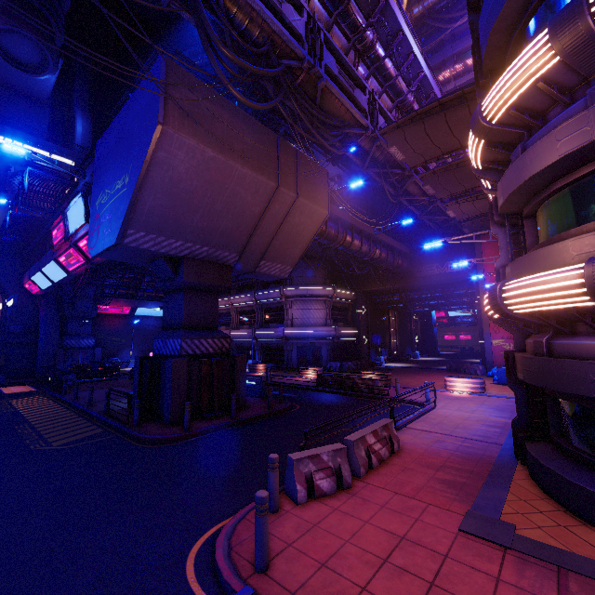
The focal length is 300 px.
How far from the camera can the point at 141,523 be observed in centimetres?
605

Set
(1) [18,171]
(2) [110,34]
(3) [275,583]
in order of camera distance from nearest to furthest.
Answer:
(3) [275,583] → (1) [18,171] → (2) [110,34]

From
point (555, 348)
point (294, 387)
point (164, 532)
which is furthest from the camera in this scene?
point (294, 387)

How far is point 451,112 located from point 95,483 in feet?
58.0

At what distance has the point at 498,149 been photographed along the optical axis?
803 cm

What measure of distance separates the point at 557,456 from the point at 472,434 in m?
4.09

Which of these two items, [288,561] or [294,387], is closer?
[288,561]

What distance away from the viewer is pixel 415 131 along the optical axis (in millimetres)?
13430

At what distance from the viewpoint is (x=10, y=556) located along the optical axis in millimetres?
5188

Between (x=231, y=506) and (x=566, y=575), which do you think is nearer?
(x=566, y=575)

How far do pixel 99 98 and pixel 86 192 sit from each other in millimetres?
53609

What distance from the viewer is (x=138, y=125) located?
11.4 m

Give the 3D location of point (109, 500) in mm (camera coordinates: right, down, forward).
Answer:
(-4400, 4748, 6953)

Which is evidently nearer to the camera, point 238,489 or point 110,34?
point 238,489

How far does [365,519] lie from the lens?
5.78 metres

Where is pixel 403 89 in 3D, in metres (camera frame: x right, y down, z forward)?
(5.66, -11.14, 15.95)

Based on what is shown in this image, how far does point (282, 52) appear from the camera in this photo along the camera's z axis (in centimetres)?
1134

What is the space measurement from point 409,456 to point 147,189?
12.9 metres

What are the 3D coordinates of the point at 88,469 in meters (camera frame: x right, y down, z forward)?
(-6.05, 5.00, 8.62)

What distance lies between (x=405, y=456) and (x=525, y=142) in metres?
8.89

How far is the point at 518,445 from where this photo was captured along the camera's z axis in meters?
8.44

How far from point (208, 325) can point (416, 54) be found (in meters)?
18.2

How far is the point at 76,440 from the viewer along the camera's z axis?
11242mm
